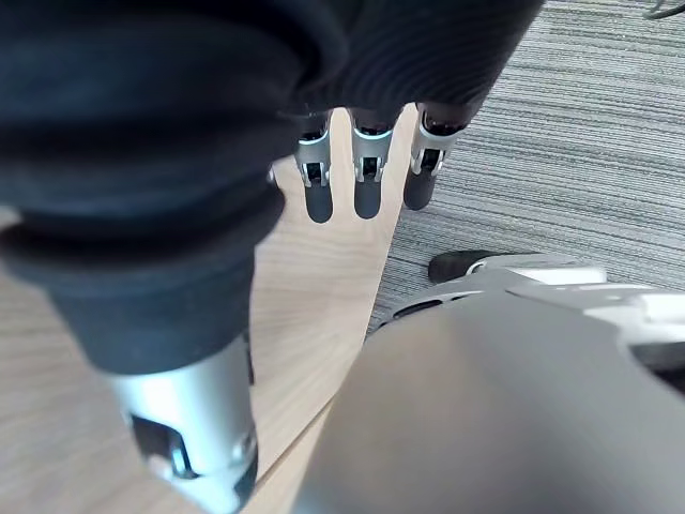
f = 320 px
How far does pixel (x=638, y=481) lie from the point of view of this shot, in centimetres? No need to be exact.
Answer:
About 7 centimetres
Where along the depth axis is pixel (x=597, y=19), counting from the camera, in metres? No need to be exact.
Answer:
About 0.53 metres
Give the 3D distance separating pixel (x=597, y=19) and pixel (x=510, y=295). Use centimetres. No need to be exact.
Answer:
About 67 centimetres
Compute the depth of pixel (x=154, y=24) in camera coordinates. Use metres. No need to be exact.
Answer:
About 0.04 metres
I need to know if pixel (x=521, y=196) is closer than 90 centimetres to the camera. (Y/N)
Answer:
Y
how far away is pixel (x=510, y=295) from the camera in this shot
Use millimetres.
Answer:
About 166 millimetres
